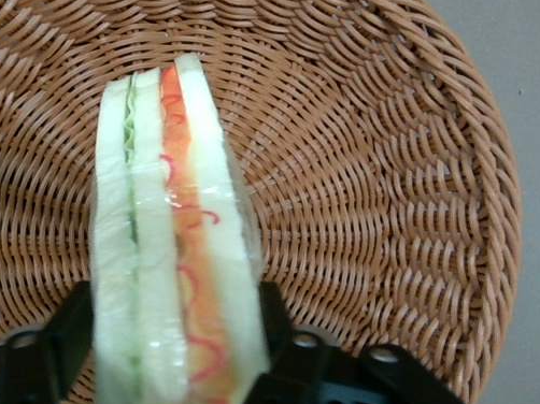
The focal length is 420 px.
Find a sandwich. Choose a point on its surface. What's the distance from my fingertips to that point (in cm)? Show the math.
Where the fingertips would meet: at (179, 300), depth ~ 16.3 cm
Sandwich: at (172, 259), depth ~ 12.3 cm
Forward = object depth - fingertip depth = 12.3 - 16.3 = -4.0 cm
Right of the fingertips ~ 0.1 cm
Down from the fingertips ~ -2.5 cm
Total distance = sqrt(forward**2 + right**2 + down**2) = sqrt((-4.0)**2 + 0.1**2 + (-2.5)**2) = 4.7 cm
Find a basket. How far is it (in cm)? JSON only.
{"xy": [369, 109], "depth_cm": 21.3}
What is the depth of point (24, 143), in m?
0.21
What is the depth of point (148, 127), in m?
0.15
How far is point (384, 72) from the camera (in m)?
0.19
